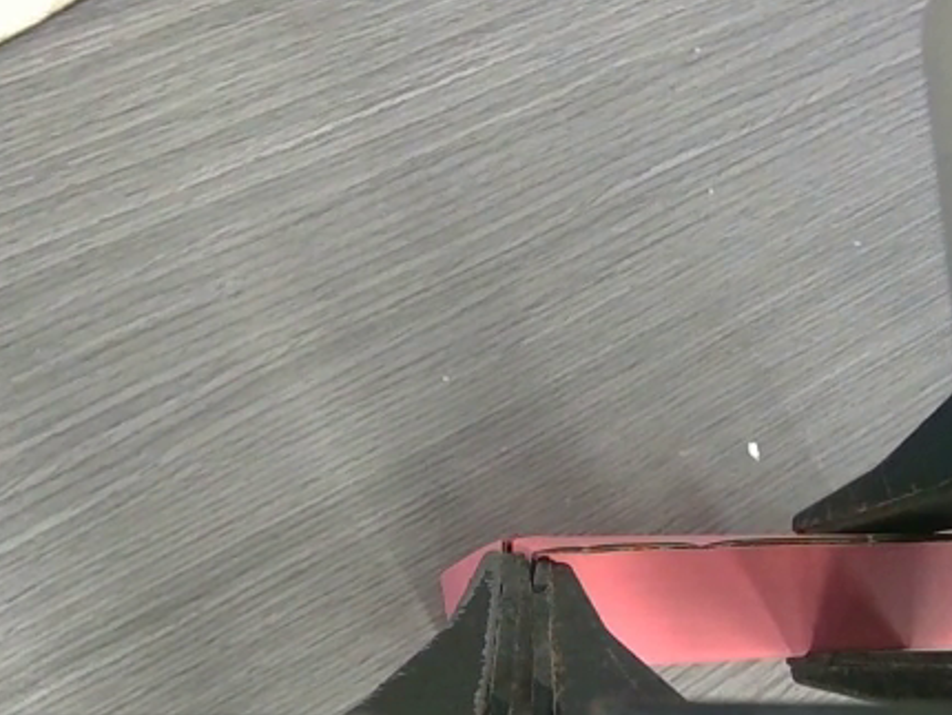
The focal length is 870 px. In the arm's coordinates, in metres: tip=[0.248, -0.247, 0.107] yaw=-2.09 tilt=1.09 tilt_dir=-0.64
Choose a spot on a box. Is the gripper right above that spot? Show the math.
Box: pixel (725, 594)
Going straight down, the gripper lands at: (454, 607)
Gap right in the picture ≈ 0.040 m
Gap up in the picture ≈ -0.001 m
Picture right, in the arm's axes = (cos(yaw), sin(yaw)) = (cos(-2.09), sin(-2.09)) = (-0.496, -0.868)
Picture up, in the arm's axes = (-sin(yaw), cos(yaw)) = (0.868, -0.496)
Move = gap right × picture right + gap up × picture up = 0.040 × (-0.496, -0.868) + (-0.001) × (0.868, -0.496) = (-0.021, -0.034) m
Goal = tip + move = (0.248, -0.247) + (-0.021, -0.034) = (0.227, -0.281) m
Length of the move = √((-0.021)² + (-0.034)²) = 0.040 m
Lined up (within 0.02 m)? 0.040 ≥ 0.02, so no
